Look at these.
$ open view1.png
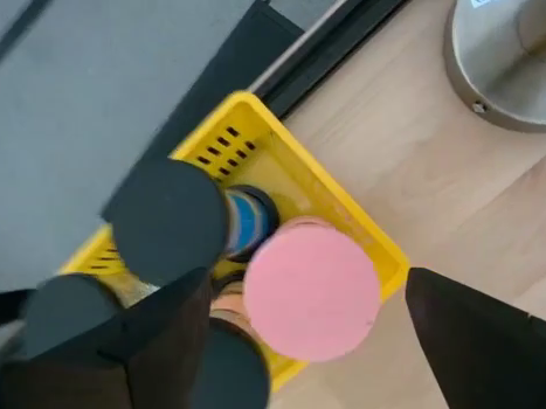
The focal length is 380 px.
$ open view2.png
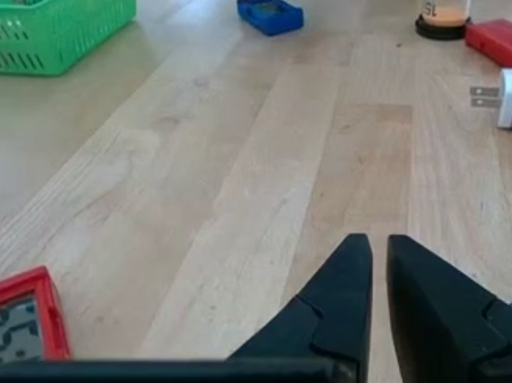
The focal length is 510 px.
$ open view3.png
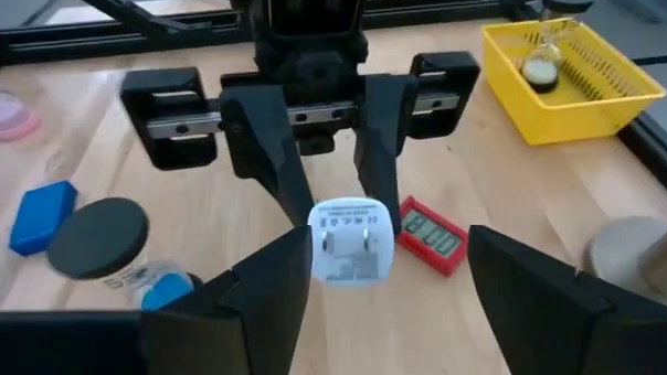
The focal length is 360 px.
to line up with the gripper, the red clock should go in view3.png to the left.
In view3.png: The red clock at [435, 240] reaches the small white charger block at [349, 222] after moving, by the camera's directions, 6 cm left, 3 cm up and 15 cm back.
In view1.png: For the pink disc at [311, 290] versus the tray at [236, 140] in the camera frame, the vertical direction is down.
